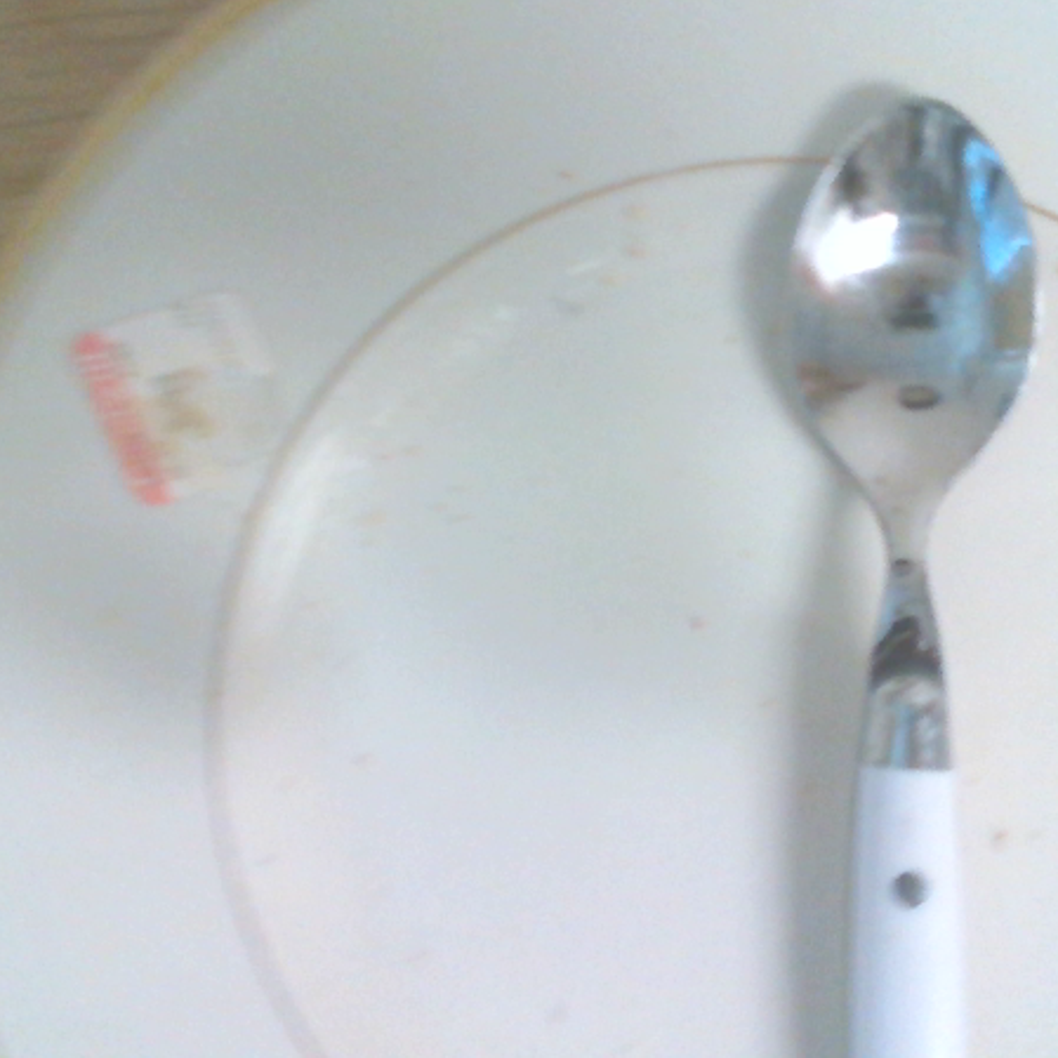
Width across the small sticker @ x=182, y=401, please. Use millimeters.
27 mm.
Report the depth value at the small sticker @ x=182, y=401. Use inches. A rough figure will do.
9 in.
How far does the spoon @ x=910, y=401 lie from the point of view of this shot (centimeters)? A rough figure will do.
21 cm.
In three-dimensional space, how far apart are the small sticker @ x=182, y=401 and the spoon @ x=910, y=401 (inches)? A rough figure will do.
4 in.
